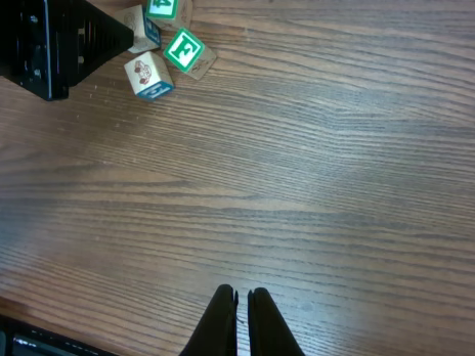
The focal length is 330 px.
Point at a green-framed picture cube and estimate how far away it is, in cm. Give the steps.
Pixel: (188, 54)
Edges: (172, 40), (207, 69)
Apparent span = √((207 − 172)² + (69 − 40)²) = 45 px
True span ≈ 4.0 cm
Depth = focal length × true span ÷ apparent span = 330 × 4.0 ÷ 45 = 29.3 cm
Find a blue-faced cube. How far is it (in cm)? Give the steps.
Pixel: (147, 73)
Edges: (140, 56), (158, 97)
Apparent span = √((158 − 140)² + (97 − 56)²) = 45 px
True span ≈ 4.0 cm
Depth = focal length × true span ÷ apparent span = 330 × 4.0 ÷ 45 = 29.3 cm
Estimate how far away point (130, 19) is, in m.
0.303
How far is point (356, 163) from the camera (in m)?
0.292
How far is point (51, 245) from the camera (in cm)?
37.5
